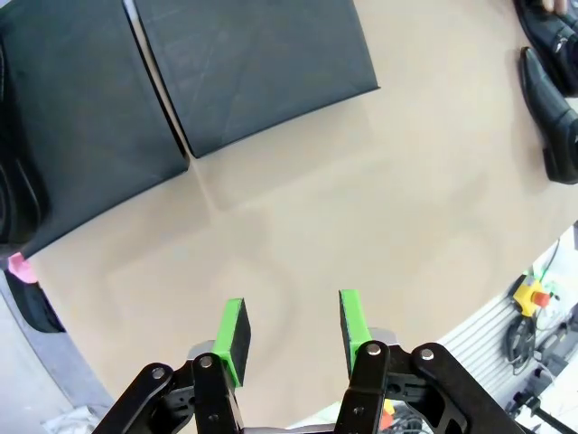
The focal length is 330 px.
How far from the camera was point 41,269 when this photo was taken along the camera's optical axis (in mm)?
326

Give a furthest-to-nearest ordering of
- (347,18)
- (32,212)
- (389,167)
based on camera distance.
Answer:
(389,167) → (347,18) → (32,212)

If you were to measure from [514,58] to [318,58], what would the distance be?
0.441m

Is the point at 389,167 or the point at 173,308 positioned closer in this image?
the point at 173,308

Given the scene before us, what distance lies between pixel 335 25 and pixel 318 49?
0.034 m

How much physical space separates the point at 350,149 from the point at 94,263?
34.7cm

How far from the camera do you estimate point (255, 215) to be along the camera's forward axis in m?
0.384

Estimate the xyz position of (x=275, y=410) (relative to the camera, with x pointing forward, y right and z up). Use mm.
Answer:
(427, -21, -276)

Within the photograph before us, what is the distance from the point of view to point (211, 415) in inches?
3.08

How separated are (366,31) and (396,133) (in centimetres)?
14.8

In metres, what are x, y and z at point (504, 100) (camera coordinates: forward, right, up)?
(0.457, 0.372, 0.212)

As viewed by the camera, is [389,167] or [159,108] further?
[389,167]

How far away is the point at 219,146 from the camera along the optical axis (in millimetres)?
307

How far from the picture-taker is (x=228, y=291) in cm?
38.8

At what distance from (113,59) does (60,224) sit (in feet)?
0.556

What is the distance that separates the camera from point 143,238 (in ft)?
1.168

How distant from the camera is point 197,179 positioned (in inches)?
14.27

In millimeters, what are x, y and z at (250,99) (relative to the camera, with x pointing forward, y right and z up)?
(300, -38, 118)

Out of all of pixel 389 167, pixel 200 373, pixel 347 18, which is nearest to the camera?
pixel 200 373

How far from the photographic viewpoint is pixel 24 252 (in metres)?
0.265

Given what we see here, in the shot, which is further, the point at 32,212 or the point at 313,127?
the point at 313,127

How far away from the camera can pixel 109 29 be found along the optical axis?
229mm

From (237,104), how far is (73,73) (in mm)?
164
